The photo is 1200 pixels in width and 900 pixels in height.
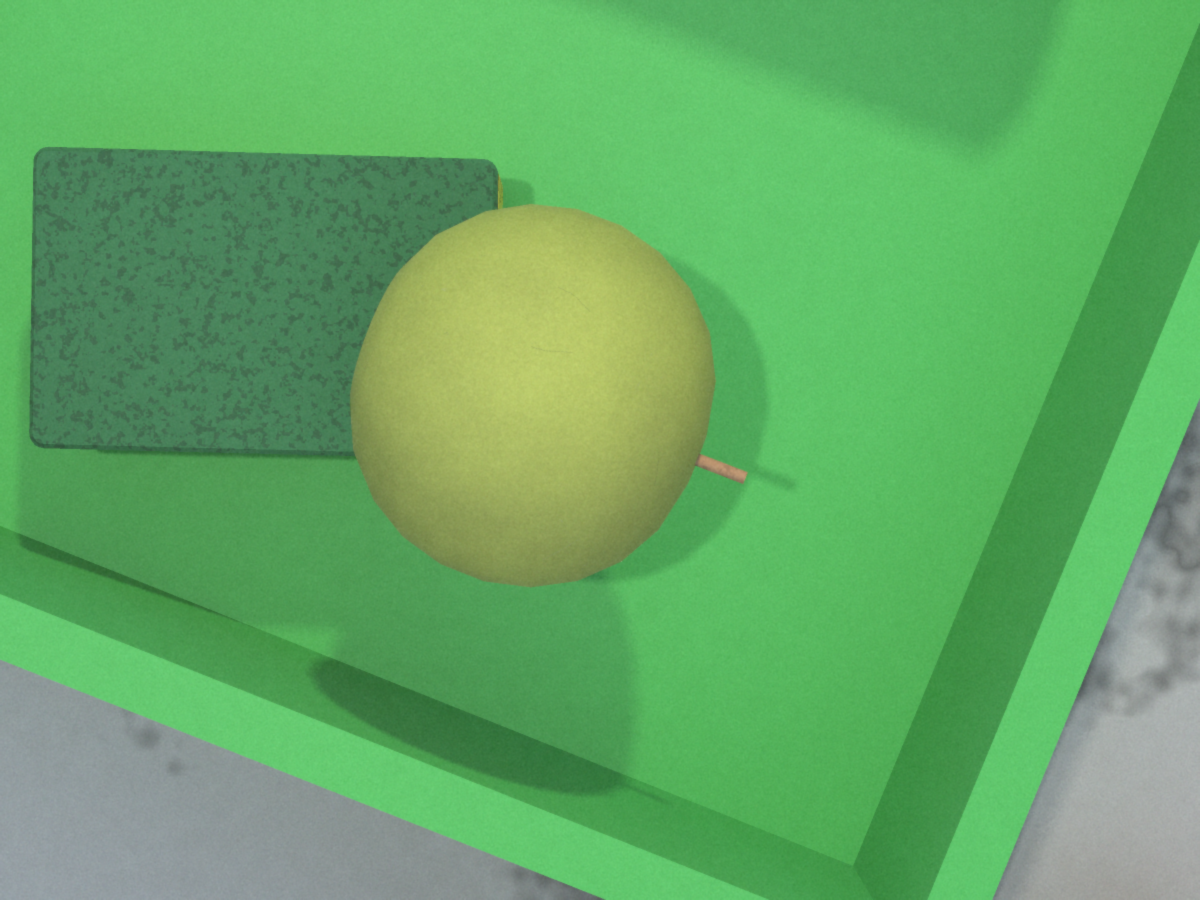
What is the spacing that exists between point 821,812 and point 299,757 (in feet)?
0.45

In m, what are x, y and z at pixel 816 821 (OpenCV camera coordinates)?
(0.052, 0.089, 0.471)

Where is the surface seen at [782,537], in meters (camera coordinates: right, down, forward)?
(0.043, 0.021, 0.469)

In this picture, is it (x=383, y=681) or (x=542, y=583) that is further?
(x=383, y=681)

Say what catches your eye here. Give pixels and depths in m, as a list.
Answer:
- sponge (220, 290): 0.425 m

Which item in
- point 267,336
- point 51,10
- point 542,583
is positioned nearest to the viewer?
point 542,583

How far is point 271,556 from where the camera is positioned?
467mm

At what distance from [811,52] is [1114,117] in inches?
2.89

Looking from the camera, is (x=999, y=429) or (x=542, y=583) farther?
(x=999, y=429)

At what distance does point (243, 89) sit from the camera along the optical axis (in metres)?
0.46

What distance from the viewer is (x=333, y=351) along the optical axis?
1.398 ft

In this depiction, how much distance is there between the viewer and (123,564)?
0.47 metres

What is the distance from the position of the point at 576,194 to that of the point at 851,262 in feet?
0.22

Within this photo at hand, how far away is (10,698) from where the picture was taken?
47.0 centimetres

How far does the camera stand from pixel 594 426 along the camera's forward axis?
1.170 ft

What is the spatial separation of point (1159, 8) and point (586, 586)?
192mm

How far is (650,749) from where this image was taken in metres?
0.47

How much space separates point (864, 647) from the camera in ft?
1.54
